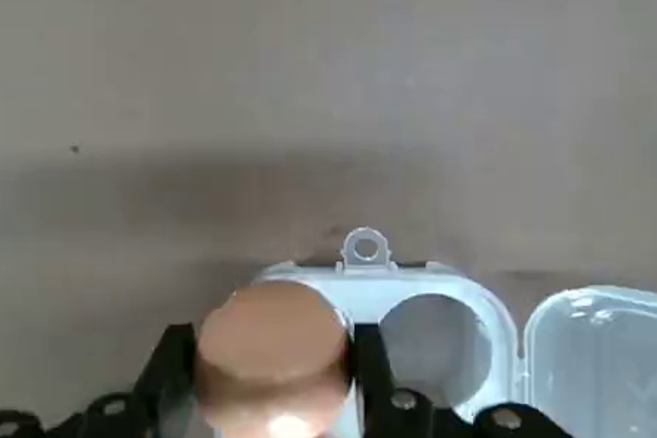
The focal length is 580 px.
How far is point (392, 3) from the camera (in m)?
0.23
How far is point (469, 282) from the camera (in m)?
0.20
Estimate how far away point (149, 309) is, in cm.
23.2
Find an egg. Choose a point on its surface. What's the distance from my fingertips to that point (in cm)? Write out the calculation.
Where the fingertips would meet: at (277, 346), depth ~ 15.6 cm
Egg: at (272, 383), depth ~ 12.8 cm
Forward = object depth - fingertip depth = 12.8 - 15.6 = -2.8 cm
Right of the fingertips ~ 0.0 cm
Down from the fingertips ~ -0.1 cm
Total distance = sqrt(forward**2 + right**2 + down**2) = sqrt((-2.8)**2 + 0.0**2 + (-0.1)**2) = 2.8 cm
